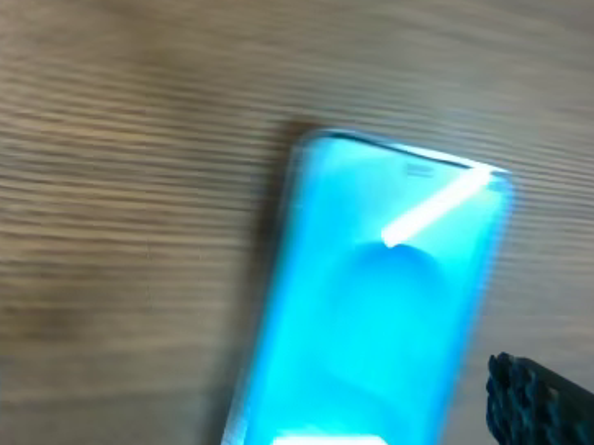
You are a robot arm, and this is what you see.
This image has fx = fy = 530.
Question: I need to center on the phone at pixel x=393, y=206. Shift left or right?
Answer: Going by the photo, right.

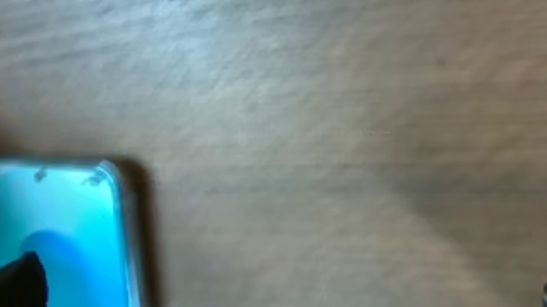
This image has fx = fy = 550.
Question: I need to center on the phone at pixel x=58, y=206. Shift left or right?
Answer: Going by the photo, left.

